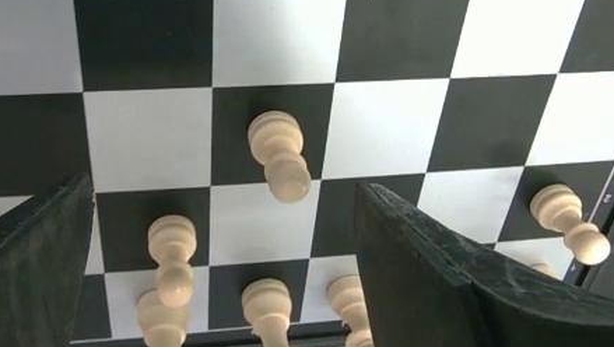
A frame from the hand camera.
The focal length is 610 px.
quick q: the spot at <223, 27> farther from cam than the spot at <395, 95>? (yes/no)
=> No
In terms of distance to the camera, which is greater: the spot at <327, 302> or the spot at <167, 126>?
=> I'd go with the spot at <327, 302>.
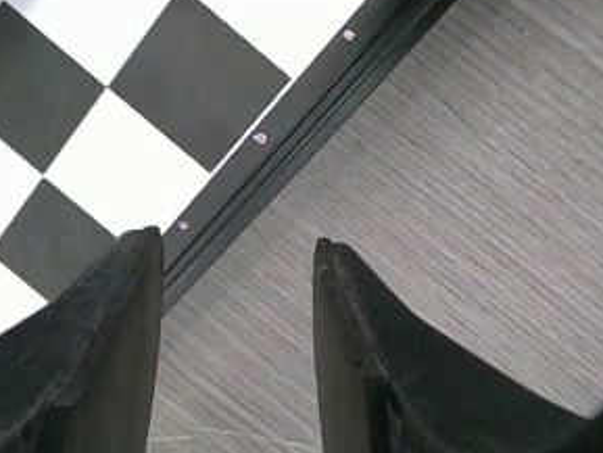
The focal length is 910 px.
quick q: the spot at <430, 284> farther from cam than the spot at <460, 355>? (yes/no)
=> Yes
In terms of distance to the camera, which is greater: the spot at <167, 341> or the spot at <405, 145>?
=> I'd go with the spot at <167, 341>.
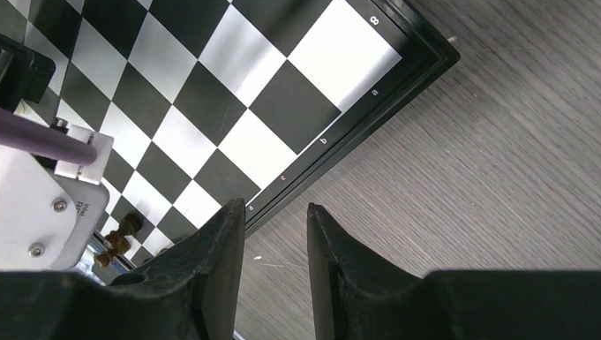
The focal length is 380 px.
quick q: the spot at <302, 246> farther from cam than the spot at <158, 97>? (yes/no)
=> Yes
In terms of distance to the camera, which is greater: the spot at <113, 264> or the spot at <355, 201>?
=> I'd go with the spot at <113, 264>.
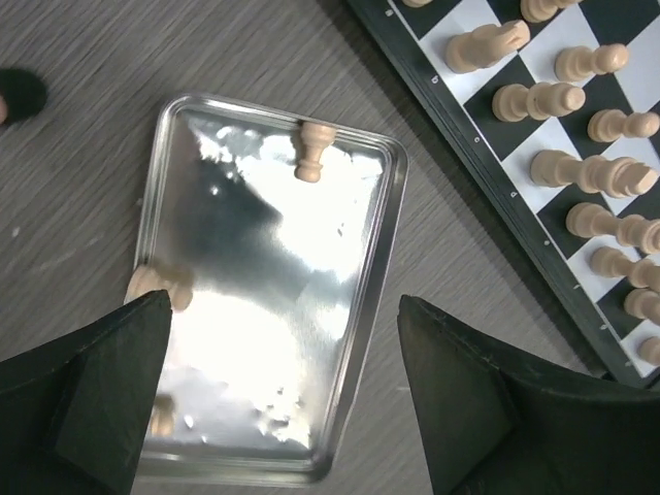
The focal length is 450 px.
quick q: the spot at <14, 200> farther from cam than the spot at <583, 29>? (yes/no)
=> No
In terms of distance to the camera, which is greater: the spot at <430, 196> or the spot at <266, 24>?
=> I'd go with the spot at <430, 196>.
